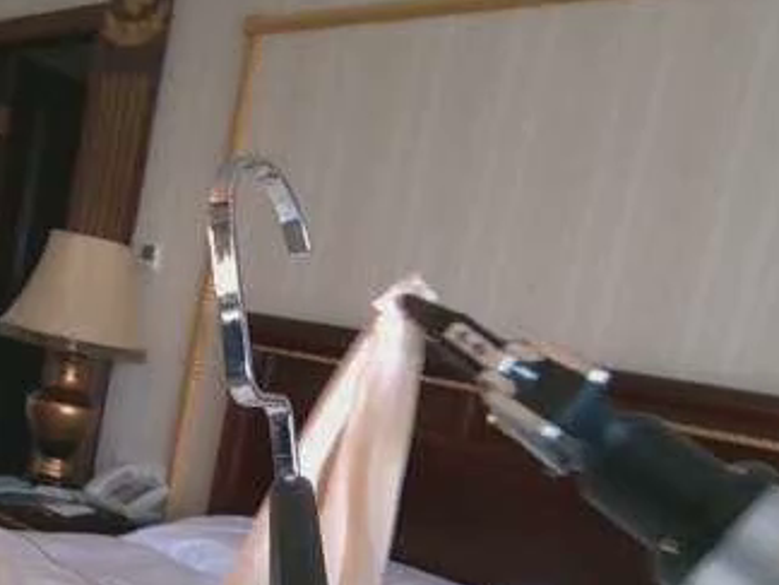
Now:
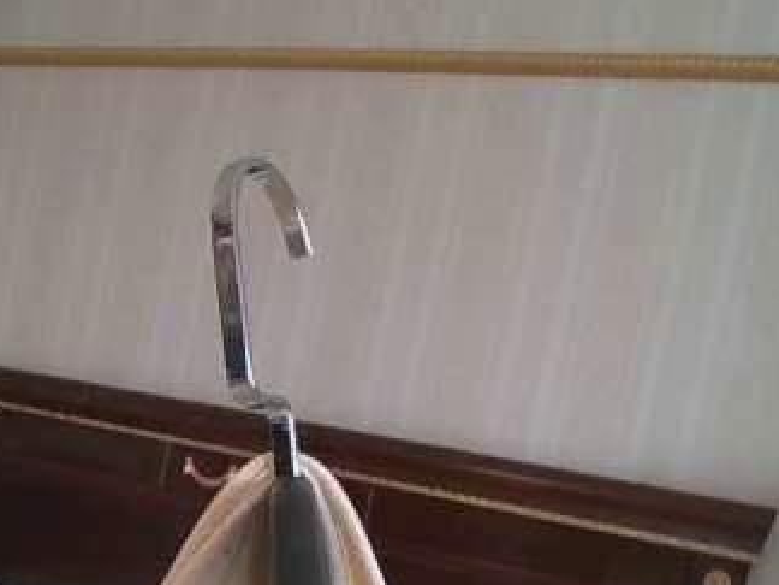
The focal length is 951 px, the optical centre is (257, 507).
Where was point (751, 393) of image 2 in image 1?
out of view
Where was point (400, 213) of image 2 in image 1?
[733, 142]
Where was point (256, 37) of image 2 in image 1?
out of view
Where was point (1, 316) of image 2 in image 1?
[310, 273]
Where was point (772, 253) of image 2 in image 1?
out of view
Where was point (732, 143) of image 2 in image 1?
out of view
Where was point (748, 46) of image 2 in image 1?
out of view
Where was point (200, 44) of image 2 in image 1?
out of view
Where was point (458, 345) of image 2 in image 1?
out of view
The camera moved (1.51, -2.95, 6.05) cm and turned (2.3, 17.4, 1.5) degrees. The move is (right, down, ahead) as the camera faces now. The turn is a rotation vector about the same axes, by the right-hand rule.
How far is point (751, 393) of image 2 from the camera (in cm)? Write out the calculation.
Same point in image 1: out of view, so can't triangulate
Depth by eye ≈ 169.3 cm
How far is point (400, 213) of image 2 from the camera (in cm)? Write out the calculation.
Same point in image 1: (733, 142)
Lens distortion: small
Corrected for the turn = (733, 142) rotated by (-2.3, -17.4, -1.5) degrees = (399, 209)
Parallax in y = 209 − 213 = -4 px, too small to triangulate
Depth by eye ≈ 196.7 cm
